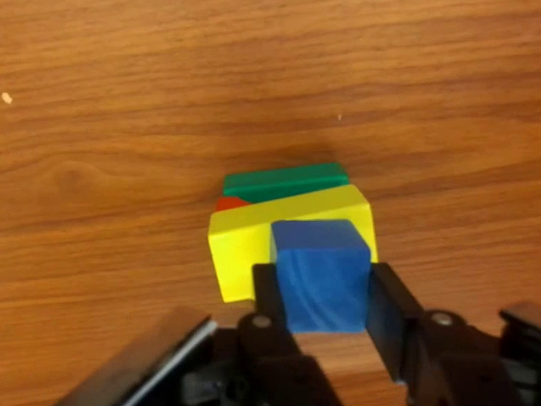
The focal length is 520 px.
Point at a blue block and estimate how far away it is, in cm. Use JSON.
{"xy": [325, 290], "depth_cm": 15.9}
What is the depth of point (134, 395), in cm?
9.8
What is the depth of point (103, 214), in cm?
27.7
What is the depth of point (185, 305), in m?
0.295
